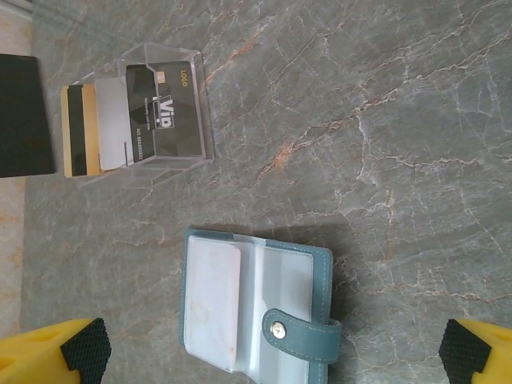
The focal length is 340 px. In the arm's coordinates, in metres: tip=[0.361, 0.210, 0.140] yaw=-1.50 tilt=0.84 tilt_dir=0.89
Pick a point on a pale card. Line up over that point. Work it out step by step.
Pale card: at (213, 305)
Spot straight below the gripper: (413, 283)
Gap right in the image ≈ -0.144 m
Gap up in the image ≈ -0.028 m
Image right, in the arm's axes = (cos(yaw), sin(yaw)) = (cos(-1.50), sin(-1.50)) = (0.071, -0.997)
Image up, in the arm's axes = (-sin(yaw), cos(yaw)) = (0.997, 0.071)
Move = gap right × image right + gap up × image up = -0.144 × (0.071, -0.997) + (-0.028) × (0.997, 0.071) = (-0.038, 0.142) m
New position = tip + move = (0.361, 0.210) + (-0.038, 0.142) = (0.323, 0.352) m
Distance to move = √((-0.038)² + 0.142²) = 0.147 m
Lined up to begin with (within 0.02 m)? 0.147 ≥ 0.02, so no
